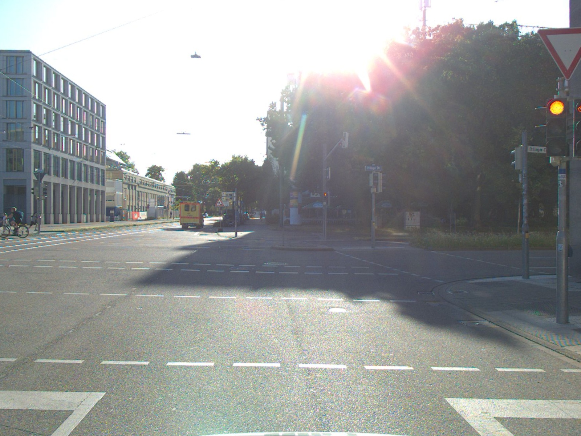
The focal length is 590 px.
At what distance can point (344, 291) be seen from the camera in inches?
492

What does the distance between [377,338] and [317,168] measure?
41681 mm

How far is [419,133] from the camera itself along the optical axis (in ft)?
138

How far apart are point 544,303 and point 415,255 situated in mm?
11388

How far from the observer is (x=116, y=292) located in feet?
37.4

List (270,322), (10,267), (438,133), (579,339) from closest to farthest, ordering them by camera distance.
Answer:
(579,339) < (270,322) < (10,267) < (438,133)

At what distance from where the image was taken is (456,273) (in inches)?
651

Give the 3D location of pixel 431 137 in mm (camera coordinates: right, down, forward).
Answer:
(10170, -5519, 42469)

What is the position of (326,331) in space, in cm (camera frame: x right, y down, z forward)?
(51, 153, 827)

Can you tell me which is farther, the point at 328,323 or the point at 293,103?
the point at 293,103

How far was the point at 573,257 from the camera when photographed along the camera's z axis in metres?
14.6

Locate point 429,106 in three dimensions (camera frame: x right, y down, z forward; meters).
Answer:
(10.37, -7.96, 43.95)

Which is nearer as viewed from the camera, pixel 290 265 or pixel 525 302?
pixel 525 302

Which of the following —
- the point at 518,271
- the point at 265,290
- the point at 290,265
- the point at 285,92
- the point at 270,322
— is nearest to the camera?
the point at 270,322

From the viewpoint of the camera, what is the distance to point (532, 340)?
310 inches

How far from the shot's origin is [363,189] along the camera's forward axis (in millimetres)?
48389

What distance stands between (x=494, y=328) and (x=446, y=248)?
52.7 feet

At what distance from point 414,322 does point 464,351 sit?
201 centimetres

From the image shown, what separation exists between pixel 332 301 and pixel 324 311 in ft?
3.57

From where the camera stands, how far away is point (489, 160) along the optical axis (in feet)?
143

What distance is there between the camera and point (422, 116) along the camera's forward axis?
42.6 metres

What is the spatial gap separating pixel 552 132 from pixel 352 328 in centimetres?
399

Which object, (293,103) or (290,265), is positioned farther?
(293,103)
